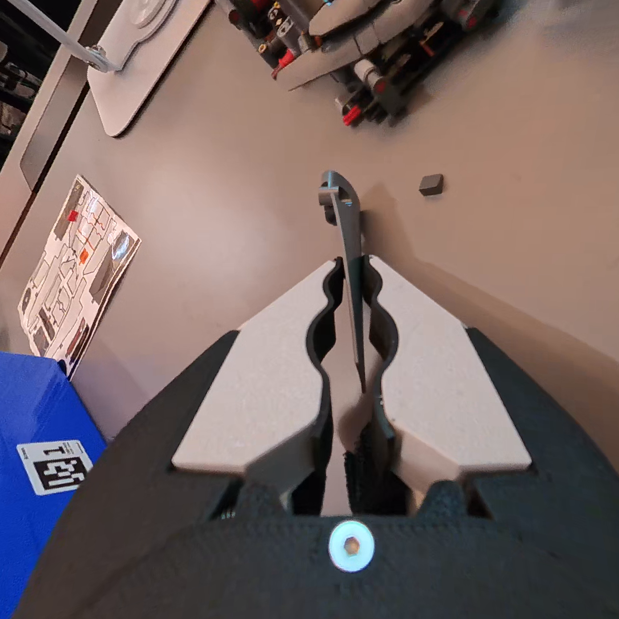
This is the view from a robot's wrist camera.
how far the surface at (576, 472) from the surface at (537, 208)
Tell me briefly. Straight line: 9.0 cm.
In terms of distance from the camera, does the surface at (44, 239) exceed the surface at (537, 208)? Reply YES or NO. YES.
Which is farther from the spot the photo was taken from, the surface at (63, 212) or the surface at (27, 547)? Answer in a sentence. I'd go with the surface at (63, 212).
The surface at (219, 234) and the surface at (133, 61): which is further from the camera? Answer in a sentence. I think the surface at (133, 61).
How far back from the lens is the surface at (576, 472)? Answer in a sentence. It's about 5.7 cm away.
